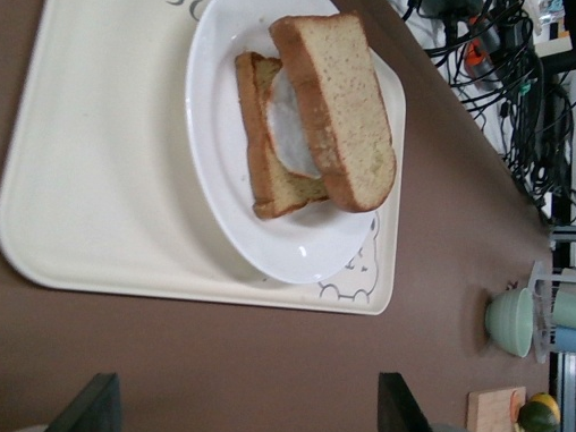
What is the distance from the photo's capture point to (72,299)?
8.57 inches

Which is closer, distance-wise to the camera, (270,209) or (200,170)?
(200,170)

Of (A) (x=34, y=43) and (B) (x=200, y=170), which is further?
(B) (x=200, y=170)

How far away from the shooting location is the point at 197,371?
27.8cm

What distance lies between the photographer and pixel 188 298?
0.881 ft

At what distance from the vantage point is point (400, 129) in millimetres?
513

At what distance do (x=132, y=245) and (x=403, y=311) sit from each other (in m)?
0.36

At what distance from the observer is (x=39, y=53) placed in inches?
8.16

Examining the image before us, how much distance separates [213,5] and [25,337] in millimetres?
212

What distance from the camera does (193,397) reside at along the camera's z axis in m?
0.28

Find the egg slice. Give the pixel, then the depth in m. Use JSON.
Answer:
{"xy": [272, 134], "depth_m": 0.310}

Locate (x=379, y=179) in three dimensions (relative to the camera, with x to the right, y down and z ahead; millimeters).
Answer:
(69, -27, 333)

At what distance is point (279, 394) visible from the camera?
339mm

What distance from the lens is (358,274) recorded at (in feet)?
1.41

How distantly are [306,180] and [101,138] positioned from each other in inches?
6.17

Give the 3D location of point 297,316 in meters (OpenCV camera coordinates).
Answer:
(0.008, 0.083, 0.360)

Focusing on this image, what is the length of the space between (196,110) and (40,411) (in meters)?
0.18
